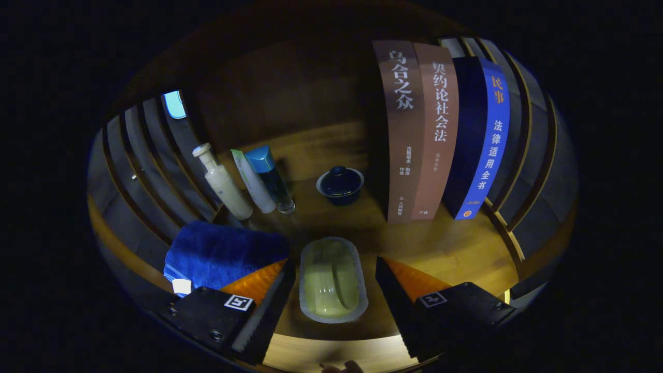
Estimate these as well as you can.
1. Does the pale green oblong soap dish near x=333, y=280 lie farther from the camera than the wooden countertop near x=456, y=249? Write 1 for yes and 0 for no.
0
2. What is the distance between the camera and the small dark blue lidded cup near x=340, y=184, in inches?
10.0 inches, roughly.
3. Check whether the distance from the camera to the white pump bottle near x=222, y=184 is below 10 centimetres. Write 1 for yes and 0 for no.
0
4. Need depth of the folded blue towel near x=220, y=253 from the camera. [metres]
Somewhere near 0.164 metres.
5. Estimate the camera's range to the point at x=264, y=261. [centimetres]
I'd estimate 16.6 centimetres.
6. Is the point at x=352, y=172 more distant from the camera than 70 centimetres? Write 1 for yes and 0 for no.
0
